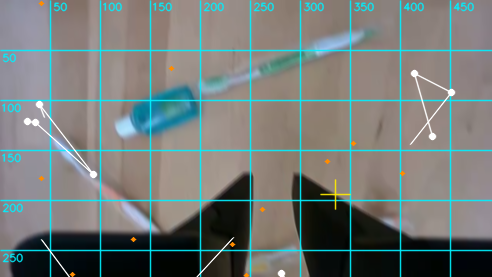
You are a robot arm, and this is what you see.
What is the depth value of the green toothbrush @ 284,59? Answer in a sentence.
It's roughly 25.7 cm from the lens.
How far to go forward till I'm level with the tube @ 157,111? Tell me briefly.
16.1 cm ahead.
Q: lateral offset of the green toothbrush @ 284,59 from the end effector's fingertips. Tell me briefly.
From here, 2.7 cm to the right.
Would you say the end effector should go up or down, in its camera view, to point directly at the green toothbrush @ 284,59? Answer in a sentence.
It has to go up to point at the green toothbrush @ 284,59.
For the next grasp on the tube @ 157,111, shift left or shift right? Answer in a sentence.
I'd say left.
